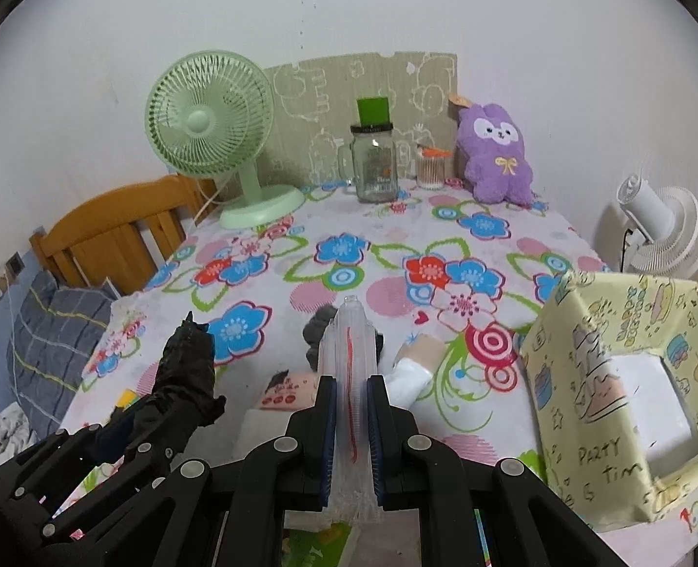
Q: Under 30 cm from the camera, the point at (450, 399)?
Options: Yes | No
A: Yes
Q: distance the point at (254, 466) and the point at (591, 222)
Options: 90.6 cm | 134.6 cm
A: 90.6 cm
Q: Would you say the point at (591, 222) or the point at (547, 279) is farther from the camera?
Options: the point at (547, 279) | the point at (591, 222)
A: the point at (591, 222)
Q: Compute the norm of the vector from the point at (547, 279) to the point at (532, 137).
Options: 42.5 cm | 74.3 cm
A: 42.5 cm
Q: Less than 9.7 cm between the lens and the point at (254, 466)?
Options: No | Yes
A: Yes
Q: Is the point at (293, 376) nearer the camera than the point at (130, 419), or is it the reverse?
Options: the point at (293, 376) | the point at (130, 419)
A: the point at (130, 419)
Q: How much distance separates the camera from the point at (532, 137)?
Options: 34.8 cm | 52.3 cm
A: 52.3 cm
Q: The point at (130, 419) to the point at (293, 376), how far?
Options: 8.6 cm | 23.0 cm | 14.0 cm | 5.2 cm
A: 14.0 cm
